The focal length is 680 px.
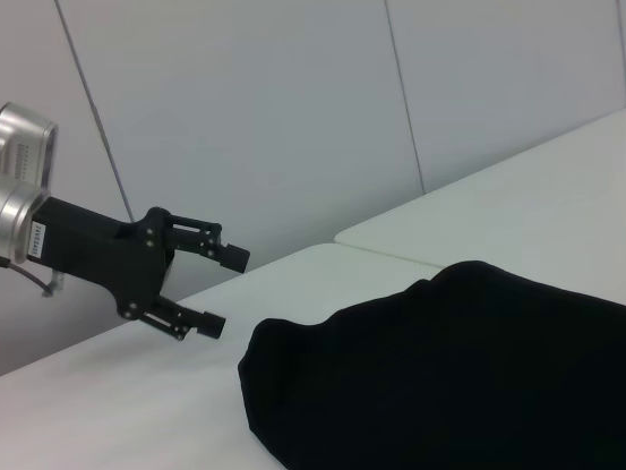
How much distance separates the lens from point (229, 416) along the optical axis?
0.506m

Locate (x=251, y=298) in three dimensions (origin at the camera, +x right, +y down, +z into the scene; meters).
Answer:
(-0.065, 0.068, 0.729)

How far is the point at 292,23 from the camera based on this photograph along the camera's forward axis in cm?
85.8

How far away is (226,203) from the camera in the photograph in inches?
33.89

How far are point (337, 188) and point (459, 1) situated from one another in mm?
312

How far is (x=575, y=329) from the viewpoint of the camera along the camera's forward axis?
1.613 feet

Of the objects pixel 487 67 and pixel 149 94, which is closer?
pixel 149 94

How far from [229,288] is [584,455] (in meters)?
0.482

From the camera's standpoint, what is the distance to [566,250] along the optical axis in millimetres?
633

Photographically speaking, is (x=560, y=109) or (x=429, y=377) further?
(x=560, y=109)

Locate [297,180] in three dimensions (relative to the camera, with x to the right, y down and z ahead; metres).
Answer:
(-0.021, -0.071, 0.897)

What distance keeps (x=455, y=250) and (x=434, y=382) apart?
262mm

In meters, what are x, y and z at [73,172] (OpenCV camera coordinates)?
(-0.270, -0.070, 0.776)

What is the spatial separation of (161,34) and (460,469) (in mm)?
605

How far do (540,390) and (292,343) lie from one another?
0.198 metres

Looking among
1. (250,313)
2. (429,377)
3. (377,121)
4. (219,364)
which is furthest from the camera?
(377,121)

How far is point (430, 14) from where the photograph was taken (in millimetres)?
939

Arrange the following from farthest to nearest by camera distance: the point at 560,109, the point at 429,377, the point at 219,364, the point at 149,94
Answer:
the point at 560,109
the point at 149,94
the point at 219,364
the point at 429,377

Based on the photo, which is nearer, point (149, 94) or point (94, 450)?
point (94, 450)

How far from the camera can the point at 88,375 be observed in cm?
64.3

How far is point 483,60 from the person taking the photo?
3.245 feet

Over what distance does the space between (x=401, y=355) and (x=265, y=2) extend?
51.1 cm

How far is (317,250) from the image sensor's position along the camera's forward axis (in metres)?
0.833
